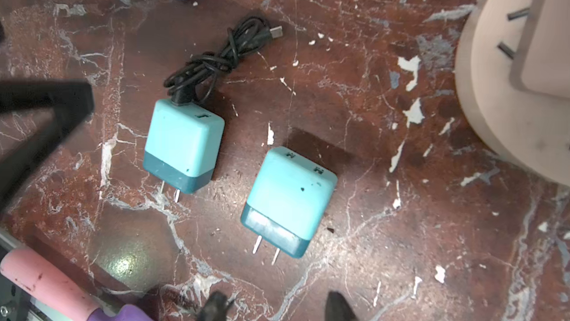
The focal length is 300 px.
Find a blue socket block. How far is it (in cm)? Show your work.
Position in the image: (293, 185)
Edge pixels: (253, 185), (321, 217)
Apparent size = √((321 - 253)² + (217 - 185)²) = 75 px
Physical size ≈ 4.0 cm
Distance from the camera = focal length × physical size / apparent size = 300 × 4.0 / 75 = 16.0 cm
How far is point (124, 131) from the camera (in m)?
0.231
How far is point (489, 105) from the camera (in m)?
0.124
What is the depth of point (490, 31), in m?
0.123
